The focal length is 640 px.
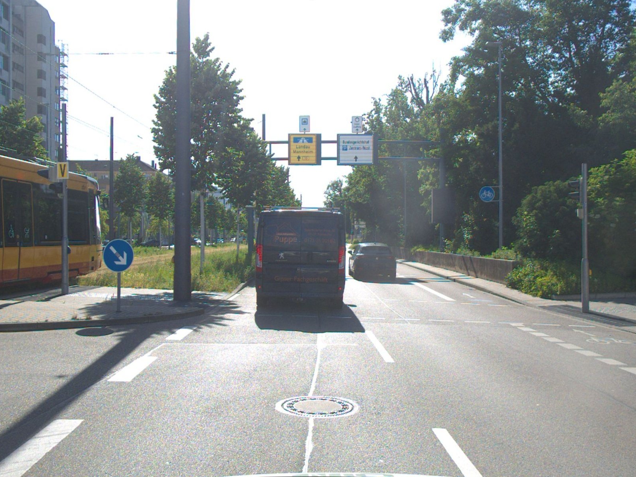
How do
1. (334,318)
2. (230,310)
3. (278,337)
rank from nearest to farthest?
1. (278,337)
2. (334,318)
3. (230,310)

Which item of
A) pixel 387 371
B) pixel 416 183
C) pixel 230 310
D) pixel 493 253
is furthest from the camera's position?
pixel 416 183

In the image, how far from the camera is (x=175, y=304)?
1471cm

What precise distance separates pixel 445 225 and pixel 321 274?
3167 cm

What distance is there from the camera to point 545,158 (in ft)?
88.0

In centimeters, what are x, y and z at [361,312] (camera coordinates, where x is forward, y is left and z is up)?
(1423, -97, -155)

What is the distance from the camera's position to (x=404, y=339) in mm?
10398

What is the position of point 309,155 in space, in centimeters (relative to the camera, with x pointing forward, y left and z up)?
(3655, 46, 453)

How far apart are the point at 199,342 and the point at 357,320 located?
389 cm

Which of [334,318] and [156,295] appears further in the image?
[156,295]

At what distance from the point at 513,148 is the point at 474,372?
67.9ft

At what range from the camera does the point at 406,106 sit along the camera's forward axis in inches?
2453

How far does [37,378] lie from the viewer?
22.8 feet

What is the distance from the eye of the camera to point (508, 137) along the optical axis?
2799 cm

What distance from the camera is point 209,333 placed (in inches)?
411

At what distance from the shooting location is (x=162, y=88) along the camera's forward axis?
21356mm

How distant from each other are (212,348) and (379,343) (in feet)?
8.43

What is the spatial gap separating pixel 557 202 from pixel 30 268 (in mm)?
16188

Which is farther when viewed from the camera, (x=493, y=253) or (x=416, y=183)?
(x=416, y=183)

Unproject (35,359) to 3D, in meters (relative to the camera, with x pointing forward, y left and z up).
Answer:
(8.01, 3.55, -1.45)

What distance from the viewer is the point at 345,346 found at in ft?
31.4

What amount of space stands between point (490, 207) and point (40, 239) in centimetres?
1951

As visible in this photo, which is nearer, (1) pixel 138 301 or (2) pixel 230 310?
(2) pixel 230 310
